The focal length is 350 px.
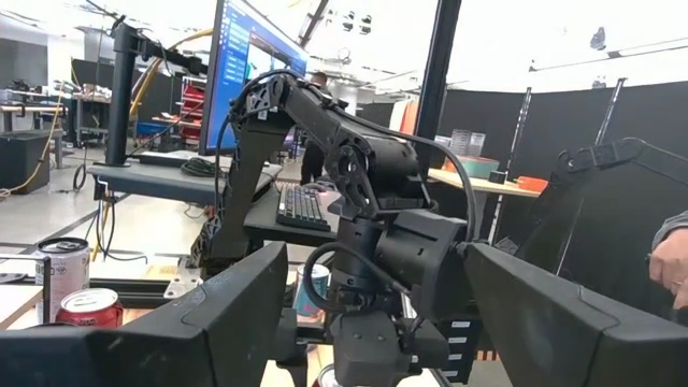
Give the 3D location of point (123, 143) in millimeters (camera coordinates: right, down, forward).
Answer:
(-657, -156, 1013)

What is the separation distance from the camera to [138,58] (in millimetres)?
1011

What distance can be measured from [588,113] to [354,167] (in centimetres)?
272.2

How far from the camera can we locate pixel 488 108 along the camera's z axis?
311.1 centimetres

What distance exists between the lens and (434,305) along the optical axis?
0.802 ft

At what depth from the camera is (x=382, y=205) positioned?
28.6 cm

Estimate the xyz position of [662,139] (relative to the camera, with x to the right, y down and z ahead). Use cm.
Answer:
(177.1, -32.2, 193.2)

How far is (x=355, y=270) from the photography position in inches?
12.11

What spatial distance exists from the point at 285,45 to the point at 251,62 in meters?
0.286

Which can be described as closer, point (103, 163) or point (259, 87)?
point (259, 87)

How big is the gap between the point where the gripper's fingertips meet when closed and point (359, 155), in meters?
0.192

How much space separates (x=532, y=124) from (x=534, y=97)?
23.8cm

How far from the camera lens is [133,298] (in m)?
0.606

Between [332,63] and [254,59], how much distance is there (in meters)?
4.024

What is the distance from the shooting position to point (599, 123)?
2.300 m

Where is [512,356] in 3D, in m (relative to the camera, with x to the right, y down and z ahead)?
(0.040, 0.039, 0.083)

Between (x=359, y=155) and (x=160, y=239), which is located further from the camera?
(x=160, y=239)

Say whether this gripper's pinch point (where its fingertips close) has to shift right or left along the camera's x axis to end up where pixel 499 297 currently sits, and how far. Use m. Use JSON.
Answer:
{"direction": "right", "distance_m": 0.029}

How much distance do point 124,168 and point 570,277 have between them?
2640 mm

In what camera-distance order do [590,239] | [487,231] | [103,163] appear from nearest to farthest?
[103,163], [590,239], [487,231]

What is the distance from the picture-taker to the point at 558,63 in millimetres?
3834

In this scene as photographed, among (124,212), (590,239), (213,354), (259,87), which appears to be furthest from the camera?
(124,212)

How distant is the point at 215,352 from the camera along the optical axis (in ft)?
0.200

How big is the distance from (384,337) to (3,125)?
5.005 metres

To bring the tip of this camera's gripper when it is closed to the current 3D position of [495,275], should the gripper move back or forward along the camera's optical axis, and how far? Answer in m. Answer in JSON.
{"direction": "back", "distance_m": 0.020}

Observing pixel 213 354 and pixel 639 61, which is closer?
pixel 213 354

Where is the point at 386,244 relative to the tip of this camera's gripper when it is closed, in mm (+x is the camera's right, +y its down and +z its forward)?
(21, 19, 169)
